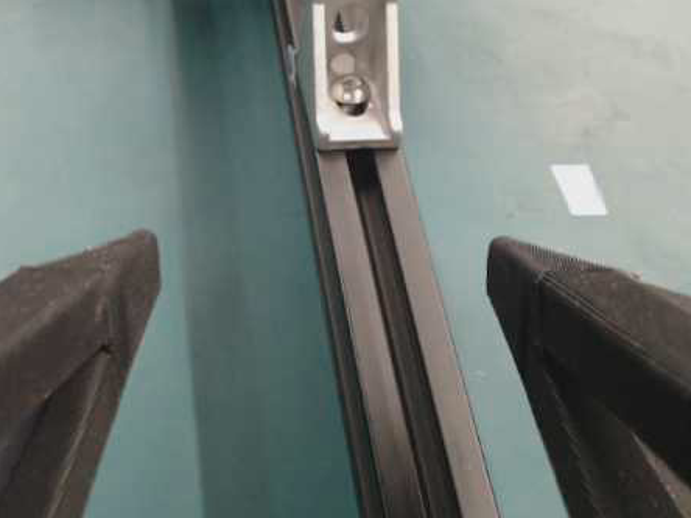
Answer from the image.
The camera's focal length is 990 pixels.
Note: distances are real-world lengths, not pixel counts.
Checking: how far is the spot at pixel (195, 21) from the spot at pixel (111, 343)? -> 16.8 cm
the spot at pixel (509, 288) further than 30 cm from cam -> no
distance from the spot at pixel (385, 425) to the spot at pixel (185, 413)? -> 5.3 cm
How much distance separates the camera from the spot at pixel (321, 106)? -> 20.8 cm
